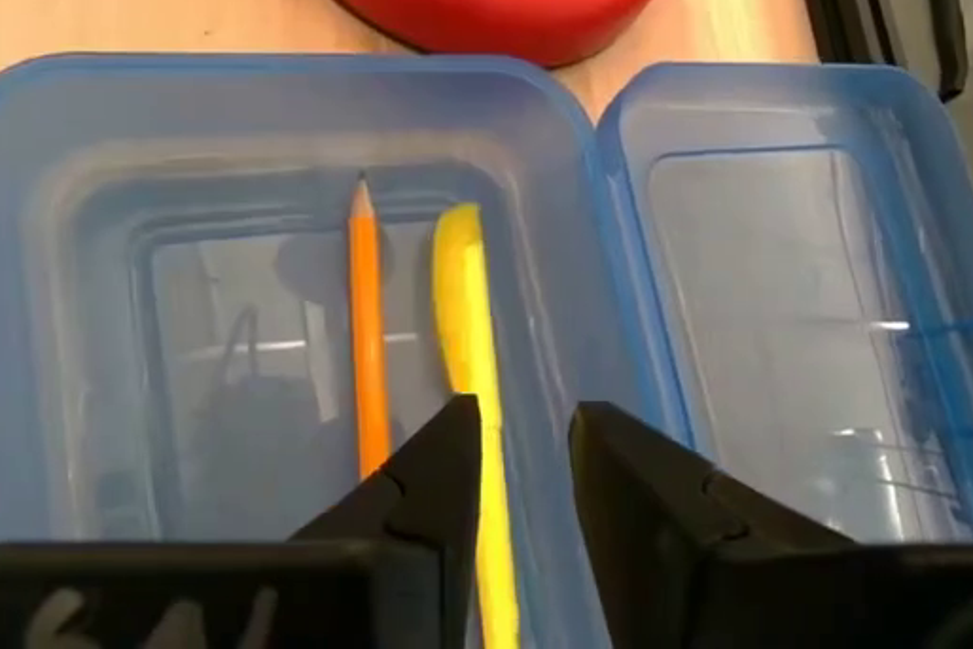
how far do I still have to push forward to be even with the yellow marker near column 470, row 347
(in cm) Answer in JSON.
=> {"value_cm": 5.4}
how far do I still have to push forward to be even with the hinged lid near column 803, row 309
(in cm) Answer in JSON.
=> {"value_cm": 10.4}
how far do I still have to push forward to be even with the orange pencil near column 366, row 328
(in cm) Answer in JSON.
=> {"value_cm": 5.2}
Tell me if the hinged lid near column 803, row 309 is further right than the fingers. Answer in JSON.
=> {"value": true}
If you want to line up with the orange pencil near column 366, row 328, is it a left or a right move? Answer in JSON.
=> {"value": "left"}
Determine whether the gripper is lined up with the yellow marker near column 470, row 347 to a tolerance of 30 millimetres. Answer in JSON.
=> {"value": true}
